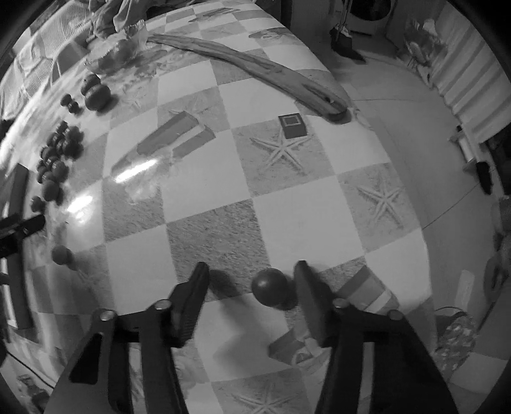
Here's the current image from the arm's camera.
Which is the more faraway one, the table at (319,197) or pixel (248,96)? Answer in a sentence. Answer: Pixel (248,96) is the more distant one.
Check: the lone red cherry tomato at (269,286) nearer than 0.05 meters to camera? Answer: No.
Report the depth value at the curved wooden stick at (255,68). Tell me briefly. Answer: Depth: 0.151 meters.
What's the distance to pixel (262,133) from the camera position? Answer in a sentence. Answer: It's about 0.146 meters away.
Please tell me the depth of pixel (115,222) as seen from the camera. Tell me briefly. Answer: About 0.137 meters.
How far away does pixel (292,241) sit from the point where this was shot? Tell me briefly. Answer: 0.126 meters.
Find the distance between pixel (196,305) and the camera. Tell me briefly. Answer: Maybe 0.088 meters.
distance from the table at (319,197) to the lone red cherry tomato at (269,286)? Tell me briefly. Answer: Around 0.070 meters.
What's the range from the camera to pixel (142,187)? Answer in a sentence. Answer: The depth is 0.142 meters.
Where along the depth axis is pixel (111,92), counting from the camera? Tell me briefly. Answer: Approximately 0.179 meters.
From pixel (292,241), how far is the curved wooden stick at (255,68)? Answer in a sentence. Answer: The distance is about 0.164 meters.
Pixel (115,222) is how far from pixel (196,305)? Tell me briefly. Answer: Approximately 0.107 meters.
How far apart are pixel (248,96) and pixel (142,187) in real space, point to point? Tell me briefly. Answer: Just about 0.123 meters.
